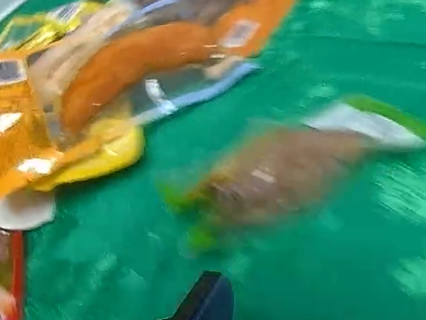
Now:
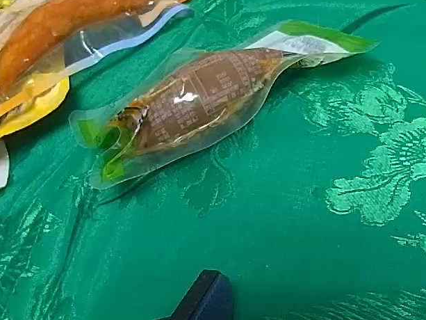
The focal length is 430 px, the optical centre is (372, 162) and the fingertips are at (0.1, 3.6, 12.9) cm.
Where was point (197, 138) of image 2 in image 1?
[281, 216]
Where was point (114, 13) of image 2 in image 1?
[181, 63]
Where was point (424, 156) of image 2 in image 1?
out of view
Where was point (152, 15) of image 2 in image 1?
[219, 69]
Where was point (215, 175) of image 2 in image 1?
[297, 251]
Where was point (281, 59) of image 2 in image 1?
[356, 141]
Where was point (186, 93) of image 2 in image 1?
[273, 170]
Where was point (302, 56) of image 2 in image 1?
[375, 139]
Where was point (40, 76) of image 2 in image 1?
[109, 122]
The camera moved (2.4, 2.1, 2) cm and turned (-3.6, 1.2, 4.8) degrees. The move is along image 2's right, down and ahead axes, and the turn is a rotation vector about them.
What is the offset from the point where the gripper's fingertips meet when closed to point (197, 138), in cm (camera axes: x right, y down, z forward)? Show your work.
Match in image 1: (281, 216)
Lens distortion: too large to triangulate
Depth by eye: about 14.1 cm
Right of the camera: about -6.1 cm
Down from the camera: about -0.8 cm
From the fingertips = (right, down, depth) - fingertips = (-6.1, -0.8, 14.1) - (0.1, 3.6, 12.9) = (-6.2, -4.4, 1.2) cm
Would closing now pinch that exact spot? no
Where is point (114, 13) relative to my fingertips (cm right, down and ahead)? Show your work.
Match in image 1: (181, 63)
Lens distortion: too large to triangulate
Depth by eye: about 18.6 cm
Right of the camera: about -13.6 cm
Down from the camera: about -7.8 cm
From the fingertips = (right, down, depth) - fingertips = (-13.6, -7.8, 18.6) - (0.1, 3.6, 12.9) = (-13.7, -11.4, 5.7) cm
Would closing now pinch that exact spot? no
